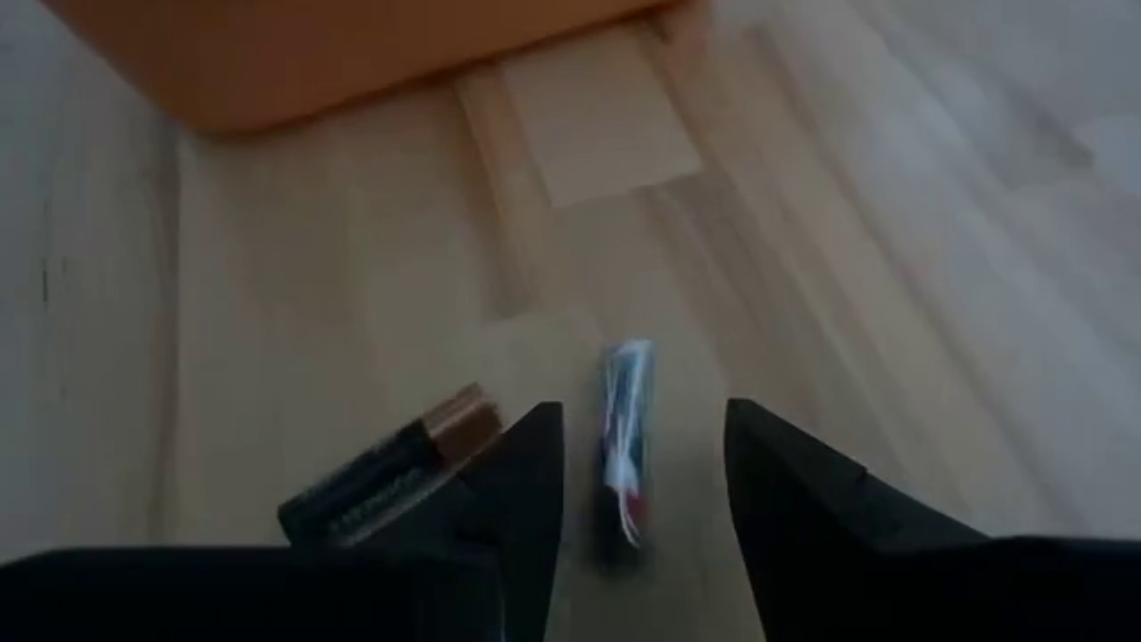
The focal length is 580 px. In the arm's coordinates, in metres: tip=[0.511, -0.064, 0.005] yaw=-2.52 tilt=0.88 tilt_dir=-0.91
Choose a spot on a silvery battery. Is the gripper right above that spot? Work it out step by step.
Silvery battery: at (623, 443)
Spot straight below the gripper: (629, 432)
Error right in the image ≈ 0.000 m
Error up in the image ≈ -0.002 m
Image right, in the arm's axes = (cos(yaw), sin(yaw)) = (cos(-2.52), sin(-2.52)) = (-0.813, -0.582)
Image up, in the arm's axes = (-sin(yaw), cos(yaw)) = (0.582, -0.813)
Move = error right × image right + error up × image up = 0.000 × (-0.813, -0.582) + (-0.002) × (0.582, -0.813) = (-0.001, 0.002) m
Goal = tip + move = (0.511, -0.064) + (-0.001, 0.002) = (0.510, -0.062) m
Length of the move = √((-0.001)² + 0.002²) = 0.002 m
Lined up (within 0.02 m)? 0.002 < 0.02, so yes
